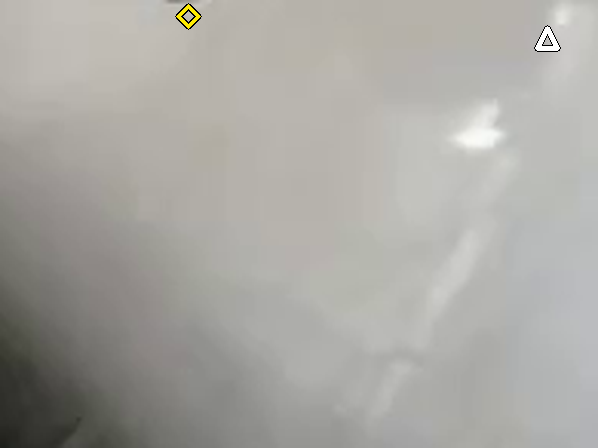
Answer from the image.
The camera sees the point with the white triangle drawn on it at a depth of 207 millimeters.
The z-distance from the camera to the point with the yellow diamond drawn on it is 215 millimeters.
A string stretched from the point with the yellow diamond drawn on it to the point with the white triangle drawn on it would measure 72 millimeters.
